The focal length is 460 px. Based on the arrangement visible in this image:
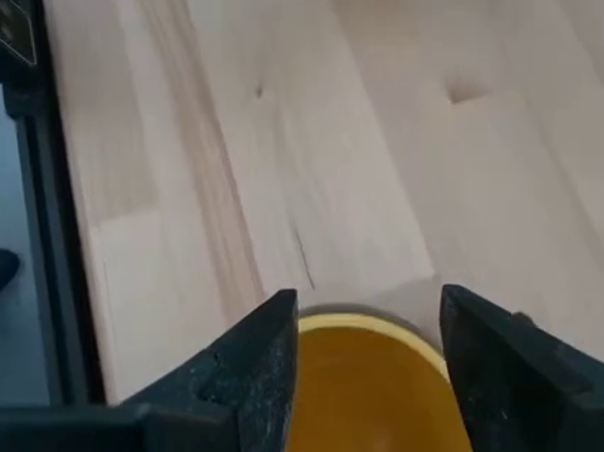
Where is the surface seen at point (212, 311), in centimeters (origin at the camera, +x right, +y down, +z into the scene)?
(-4.9, 4.7, 25.8)

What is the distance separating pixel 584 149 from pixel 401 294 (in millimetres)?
142

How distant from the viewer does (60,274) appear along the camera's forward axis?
0.877 feet

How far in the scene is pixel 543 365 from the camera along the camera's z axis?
0.216 feet

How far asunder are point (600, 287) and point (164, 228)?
0.810ft

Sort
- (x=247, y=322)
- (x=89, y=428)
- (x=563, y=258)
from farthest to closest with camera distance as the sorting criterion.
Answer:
1. (x=563, y=258)
2. (x=247, y=322)
3. (x=89, y=428)

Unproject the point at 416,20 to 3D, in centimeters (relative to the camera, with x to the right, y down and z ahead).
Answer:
(7.5, -13.5, 30.0)

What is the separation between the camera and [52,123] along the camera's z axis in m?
0.30

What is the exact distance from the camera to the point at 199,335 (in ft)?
0.84

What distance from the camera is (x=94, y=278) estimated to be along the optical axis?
10.60 inches

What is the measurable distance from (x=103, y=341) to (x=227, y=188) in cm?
10.9

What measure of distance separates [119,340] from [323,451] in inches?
4.92

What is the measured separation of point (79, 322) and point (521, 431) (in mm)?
247

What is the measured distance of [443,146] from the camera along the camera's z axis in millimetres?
273

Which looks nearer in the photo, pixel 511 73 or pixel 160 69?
pixel 511 73

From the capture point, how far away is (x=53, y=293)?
0.27 m

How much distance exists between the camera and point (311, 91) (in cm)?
29.1

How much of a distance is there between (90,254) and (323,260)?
5.31 inches

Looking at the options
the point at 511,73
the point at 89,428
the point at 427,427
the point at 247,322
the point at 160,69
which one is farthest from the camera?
the point at 160,69

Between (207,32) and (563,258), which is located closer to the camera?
(563,258)

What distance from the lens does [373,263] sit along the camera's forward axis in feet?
0.84

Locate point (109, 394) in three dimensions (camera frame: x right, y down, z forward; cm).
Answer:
(-10.2, 9.0, 25.1)

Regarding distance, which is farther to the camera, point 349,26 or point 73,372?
point 349,26
